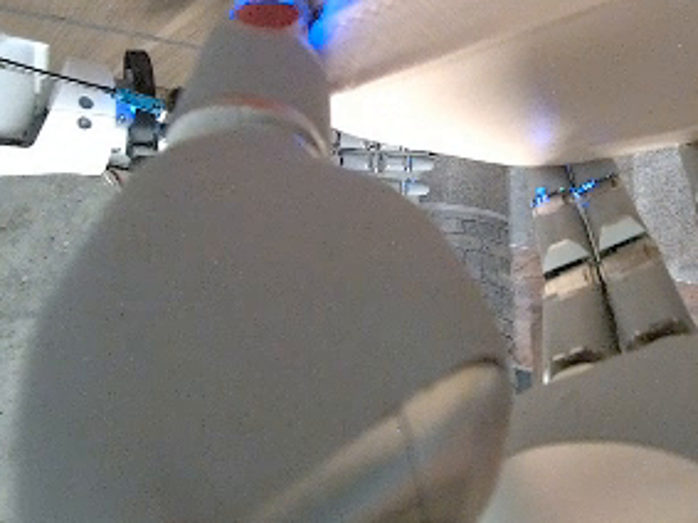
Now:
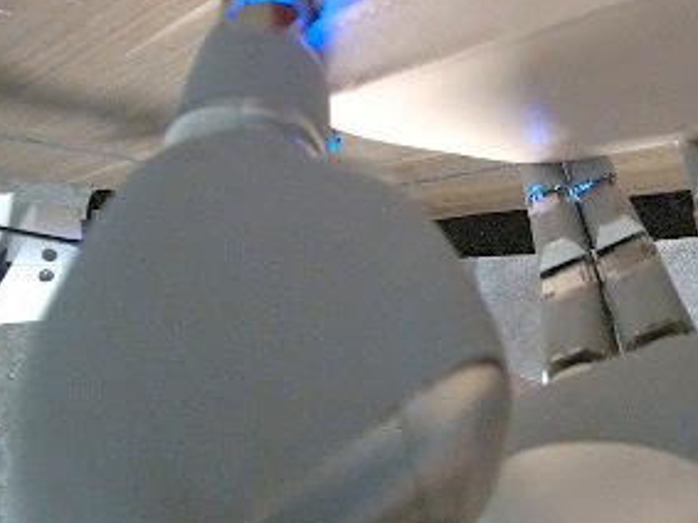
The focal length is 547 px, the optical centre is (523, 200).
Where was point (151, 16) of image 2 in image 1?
out of view
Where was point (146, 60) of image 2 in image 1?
out of view
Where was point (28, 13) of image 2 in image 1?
out of view
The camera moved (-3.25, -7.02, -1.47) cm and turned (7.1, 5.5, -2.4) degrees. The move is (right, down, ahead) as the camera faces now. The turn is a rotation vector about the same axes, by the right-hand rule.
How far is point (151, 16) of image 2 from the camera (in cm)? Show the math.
Match in image 1: out of view, so can't triangulate
Depth ~ 29.6 cm
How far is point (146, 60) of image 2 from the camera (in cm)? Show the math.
Match in image 1: out of view, so can't triangulate
Depth ~ 35.0 cm
